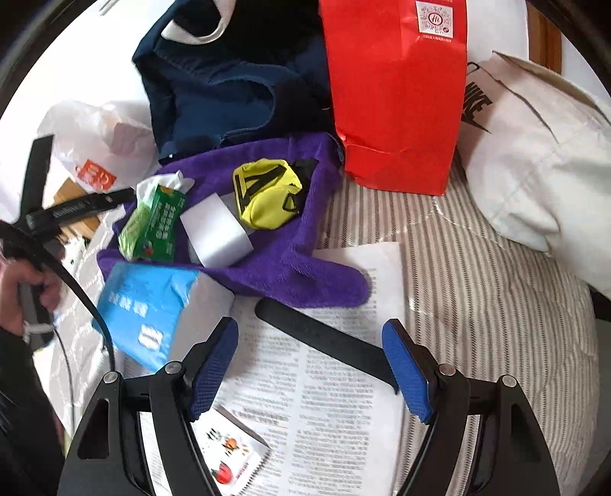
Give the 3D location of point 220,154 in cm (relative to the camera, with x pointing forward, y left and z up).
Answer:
(31.2, 13.6, 16.0)

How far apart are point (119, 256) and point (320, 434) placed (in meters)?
0.34

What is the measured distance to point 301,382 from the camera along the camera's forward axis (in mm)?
158

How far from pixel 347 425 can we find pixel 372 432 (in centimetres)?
1.8

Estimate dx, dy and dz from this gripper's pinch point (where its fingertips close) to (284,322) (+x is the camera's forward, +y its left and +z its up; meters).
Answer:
(0.057, 0.022, -0.015)

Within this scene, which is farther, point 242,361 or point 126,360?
point 126,360

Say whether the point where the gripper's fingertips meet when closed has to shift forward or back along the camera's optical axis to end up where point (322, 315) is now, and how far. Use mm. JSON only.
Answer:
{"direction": "forward", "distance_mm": 54}

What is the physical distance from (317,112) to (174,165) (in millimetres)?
263

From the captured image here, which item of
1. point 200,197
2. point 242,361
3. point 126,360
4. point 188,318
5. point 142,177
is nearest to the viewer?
point 188,318

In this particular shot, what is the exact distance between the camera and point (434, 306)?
6.53 inches

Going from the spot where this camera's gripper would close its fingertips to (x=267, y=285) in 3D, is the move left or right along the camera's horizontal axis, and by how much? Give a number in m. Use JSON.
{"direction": "left", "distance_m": 0.034}

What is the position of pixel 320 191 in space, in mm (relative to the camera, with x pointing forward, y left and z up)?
(218, -9, 66)

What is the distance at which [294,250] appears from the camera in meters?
0.17

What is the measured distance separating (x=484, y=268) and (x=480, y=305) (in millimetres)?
37

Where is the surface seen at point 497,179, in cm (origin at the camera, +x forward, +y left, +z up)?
(15.7, -17.4, 7.5)

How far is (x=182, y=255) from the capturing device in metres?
0.25

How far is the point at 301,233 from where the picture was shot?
18.5cm

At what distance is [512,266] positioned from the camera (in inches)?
6.38

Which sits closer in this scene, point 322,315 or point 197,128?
point 322,315

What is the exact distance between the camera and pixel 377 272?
0.611ft

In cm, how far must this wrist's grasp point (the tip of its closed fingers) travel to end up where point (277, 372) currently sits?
6.8

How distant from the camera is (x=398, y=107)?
5.97 inches

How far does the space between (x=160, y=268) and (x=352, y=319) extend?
0.17 meters

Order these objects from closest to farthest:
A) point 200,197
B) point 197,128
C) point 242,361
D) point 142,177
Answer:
point 242,361, point 200,197, point 197,128, point 142,177

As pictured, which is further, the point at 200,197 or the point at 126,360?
the point at 200,197

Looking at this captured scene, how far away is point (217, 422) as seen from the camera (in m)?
0.15

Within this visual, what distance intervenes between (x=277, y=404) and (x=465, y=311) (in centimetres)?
16.4
